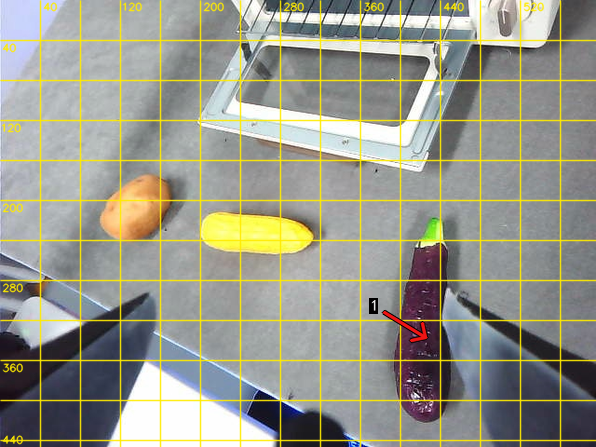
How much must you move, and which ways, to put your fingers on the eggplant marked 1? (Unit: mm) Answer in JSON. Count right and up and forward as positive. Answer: {"right_mm": 100, "up_mm": -143, "forward_mm": 176}
